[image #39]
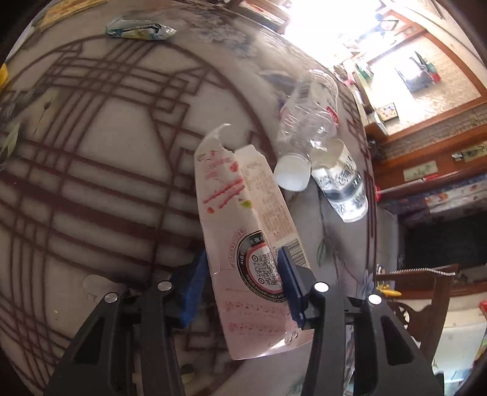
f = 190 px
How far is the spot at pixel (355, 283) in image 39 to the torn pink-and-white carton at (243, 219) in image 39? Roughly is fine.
around 22 centimetres

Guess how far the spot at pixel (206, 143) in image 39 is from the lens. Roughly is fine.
around 14 centimetres

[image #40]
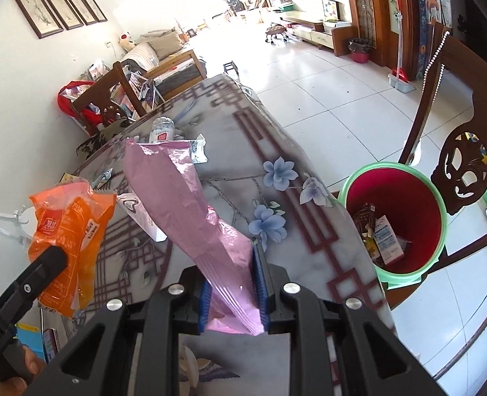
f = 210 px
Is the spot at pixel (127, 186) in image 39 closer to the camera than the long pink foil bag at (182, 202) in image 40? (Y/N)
N

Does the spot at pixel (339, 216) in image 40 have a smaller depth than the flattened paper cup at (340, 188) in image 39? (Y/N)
N

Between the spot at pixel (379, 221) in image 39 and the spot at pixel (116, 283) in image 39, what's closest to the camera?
the spot at pixel (116, 283) in image 39

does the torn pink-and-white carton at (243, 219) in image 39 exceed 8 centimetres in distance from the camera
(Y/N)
Y

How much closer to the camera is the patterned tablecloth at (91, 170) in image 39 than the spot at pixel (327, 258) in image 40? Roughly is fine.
14 centimetres

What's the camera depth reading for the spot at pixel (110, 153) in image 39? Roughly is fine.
around 11 centimetres

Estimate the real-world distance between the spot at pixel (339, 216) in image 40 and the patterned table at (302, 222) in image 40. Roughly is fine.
around 5 centimetres

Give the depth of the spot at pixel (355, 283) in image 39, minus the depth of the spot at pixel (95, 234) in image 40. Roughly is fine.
11 centimetres

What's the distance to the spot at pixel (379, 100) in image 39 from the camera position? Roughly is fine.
around 202 centimetres

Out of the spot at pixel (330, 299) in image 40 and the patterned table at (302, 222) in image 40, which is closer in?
the spot at pixel (330, 299) in image 40

